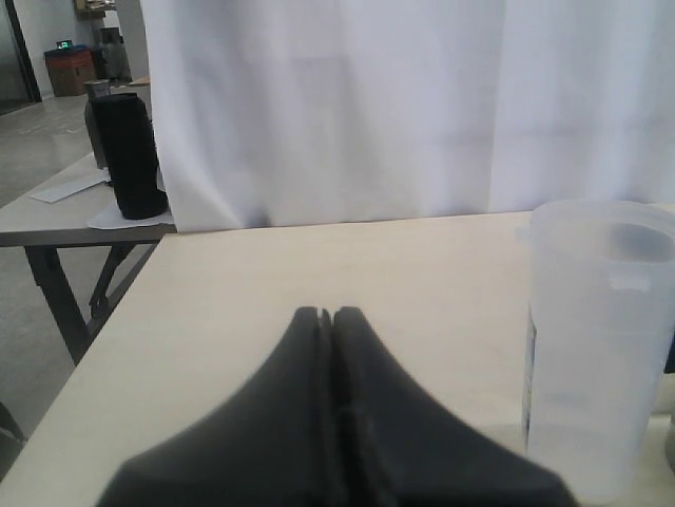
closer one? the surface at (410, 200) / the container @ (597, 350)
The container @ (597, 350) is nearer.
closer one? the surface at (559, 297) / the surface at (375, 118)
The surface at (559, 297) is nearer.
closer one? the surface at (91, 305) / the surface at (263, 162)
The surface at (263, 162) is nearer.
closer one? the surface at (542, 451) / the surface at (671, 153)
The surface at (542, 451) is nearer.
I'm wondering how far the container @ (597, 350) is from the surface at (559, 297). Roughly is fine.
Looks like 33 millimetres.
Measure the surface at (542, 451) to the surface at (375, 118), straight line. Roughly is fine.
approx 433 millimetres
Please determine how far apart the surface at (91, 305) and the surface at (671, 153) are. Roughly is fine.
Looks like 1088 millimetres.
